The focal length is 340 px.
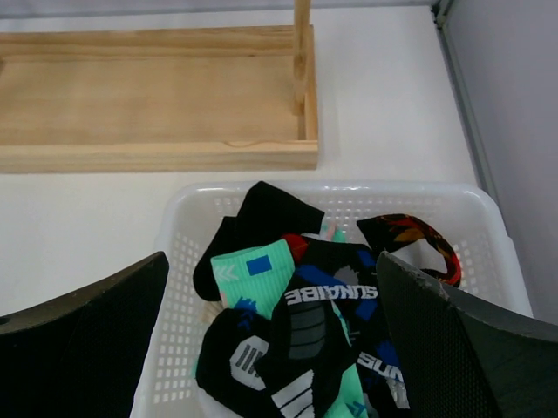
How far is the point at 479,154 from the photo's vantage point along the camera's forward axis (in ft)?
1.676

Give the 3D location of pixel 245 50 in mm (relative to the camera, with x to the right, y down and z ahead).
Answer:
(-56, -268, 565)

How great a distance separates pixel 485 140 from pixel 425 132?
103 millimetres

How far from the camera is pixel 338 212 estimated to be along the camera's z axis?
0.389m

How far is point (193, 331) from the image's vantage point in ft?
1.154

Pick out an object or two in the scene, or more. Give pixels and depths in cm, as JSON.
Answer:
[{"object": "basket", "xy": [174, 359], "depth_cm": 32.4}]

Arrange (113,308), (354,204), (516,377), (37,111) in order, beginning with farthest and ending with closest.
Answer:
(37,111)
(354,204)
(113,308)
(516,377)

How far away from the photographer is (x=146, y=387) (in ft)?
0.938

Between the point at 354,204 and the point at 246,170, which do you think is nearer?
the point at 354,204

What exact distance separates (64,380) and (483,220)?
15.33 inches

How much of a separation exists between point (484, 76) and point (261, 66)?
1.160ft

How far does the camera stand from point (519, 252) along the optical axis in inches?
17.99

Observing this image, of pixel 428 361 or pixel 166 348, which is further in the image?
pixel 166 348

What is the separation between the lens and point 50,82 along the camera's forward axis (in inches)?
22.38

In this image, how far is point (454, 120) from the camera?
517mm

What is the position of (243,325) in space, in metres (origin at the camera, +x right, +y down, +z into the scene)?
(-0.035, 0.114, 0.342)

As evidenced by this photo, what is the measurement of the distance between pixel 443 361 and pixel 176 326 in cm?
28.5

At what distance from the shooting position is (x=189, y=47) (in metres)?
0.560
